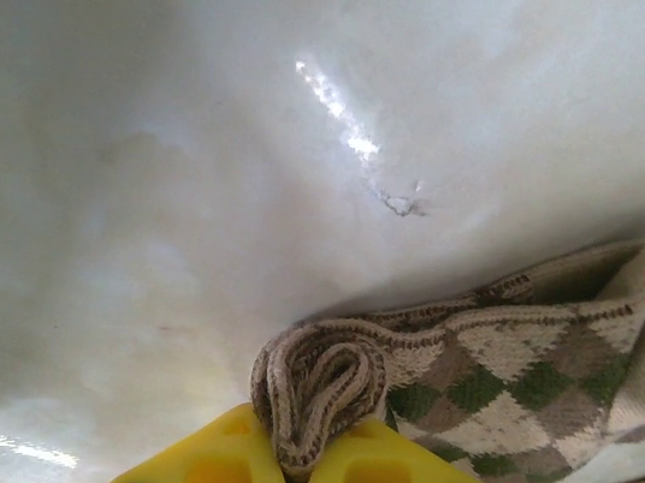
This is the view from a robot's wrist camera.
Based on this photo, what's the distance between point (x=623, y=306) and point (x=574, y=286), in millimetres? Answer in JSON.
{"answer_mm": 11}
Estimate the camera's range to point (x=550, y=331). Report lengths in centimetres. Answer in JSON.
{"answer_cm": 9.4}
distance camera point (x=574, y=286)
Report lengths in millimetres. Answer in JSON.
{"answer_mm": 102}
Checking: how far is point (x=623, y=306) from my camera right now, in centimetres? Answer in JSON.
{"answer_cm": 9.3}
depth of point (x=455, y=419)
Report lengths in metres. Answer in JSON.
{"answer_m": 0.106}
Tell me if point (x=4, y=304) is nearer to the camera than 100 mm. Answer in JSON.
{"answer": true}
